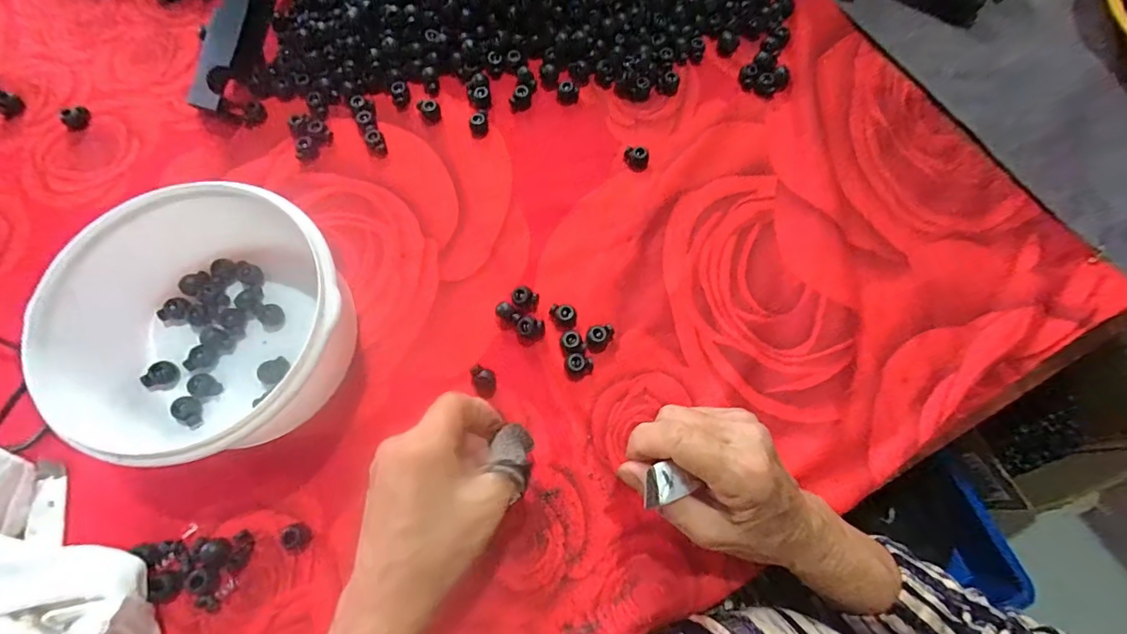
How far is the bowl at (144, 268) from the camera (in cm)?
30.3
